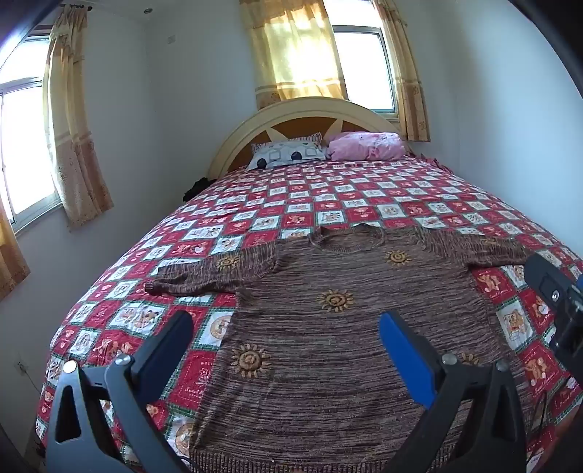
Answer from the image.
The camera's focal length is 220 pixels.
Question: Give me the range from the camera to the bed at (328, 189). In millimeters, please. Roughly is fine. Just the number.
Answer: 866

Question: quick check: the brown sweater at (328, 328) or the point at (454, 152) closer to cam?
Answer: brown sweater at (328, 328)

Question: distance camera the point at (294, 334)
In millimeters, please. Roughly is fine. Just the number.
Answer: 288

